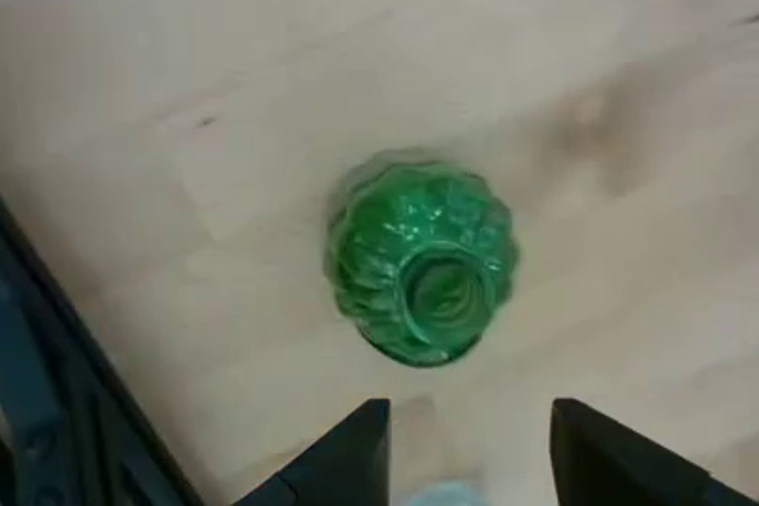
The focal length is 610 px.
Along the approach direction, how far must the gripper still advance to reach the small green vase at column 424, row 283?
~77 millimetres
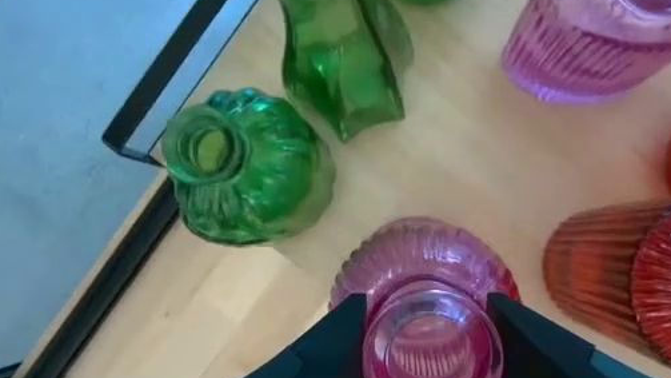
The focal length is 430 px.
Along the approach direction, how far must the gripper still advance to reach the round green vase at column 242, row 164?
~57 millimetres
